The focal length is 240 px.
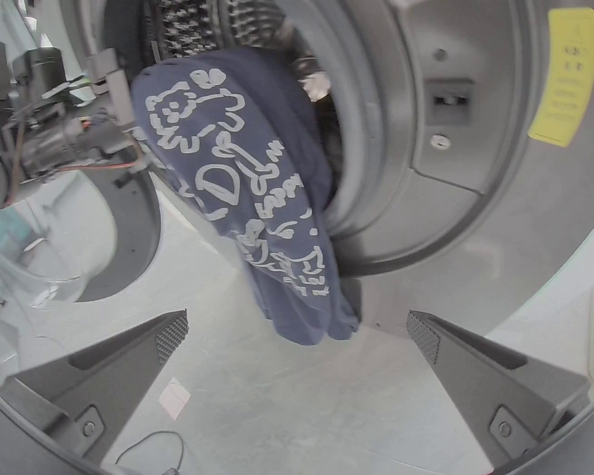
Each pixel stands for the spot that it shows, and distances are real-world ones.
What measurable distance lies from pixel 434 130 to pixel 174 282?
2.779 ft

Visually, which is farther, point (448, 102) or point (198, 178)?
point (198, 178)

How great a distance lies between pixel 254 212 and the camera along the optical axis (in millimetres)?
177

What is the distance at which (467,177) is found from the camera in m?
0.10

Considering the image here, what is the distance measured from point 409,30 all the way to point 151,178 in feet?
1.28

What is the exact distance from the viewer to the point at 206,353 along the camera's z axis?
564 millimetres

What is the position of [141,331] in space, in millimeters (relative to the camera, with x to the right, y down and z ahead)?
(-55, 36, 75)

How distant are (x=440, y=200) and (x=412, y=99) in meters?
0.07

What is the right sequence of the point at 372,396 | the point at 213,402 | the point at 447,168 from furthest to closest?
the point at 213,402
the point at 372,396
the point at 447,168

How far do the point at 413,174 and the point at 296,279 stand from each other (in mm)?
162

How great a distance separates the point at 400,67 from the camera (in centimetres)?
7.9

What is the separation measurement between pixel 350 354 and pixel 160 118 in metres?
0.50

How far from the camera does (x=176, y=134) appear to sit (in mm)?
132

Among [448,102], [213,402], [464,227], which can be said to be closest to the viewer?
[448,102]

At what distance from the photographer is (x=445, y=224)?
0.454ft

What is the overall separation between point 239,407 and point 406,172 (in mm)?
564

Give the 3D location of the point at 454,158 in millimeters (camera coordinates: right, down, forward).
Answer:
(79, -36, 100)

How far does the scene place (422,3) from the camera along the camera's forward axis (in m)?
0.05

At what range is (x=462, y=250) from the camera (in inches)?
5.70

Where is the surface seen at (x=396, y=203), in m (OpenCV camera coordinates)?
(0.067, -0.021, 0.150)

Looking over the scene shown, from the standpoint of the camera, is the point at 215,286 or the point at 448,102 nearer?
the point at 448,102

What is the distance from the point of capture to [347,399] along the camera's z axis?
41.2cm

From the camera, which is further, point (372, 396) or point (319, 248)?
point (372, 396)
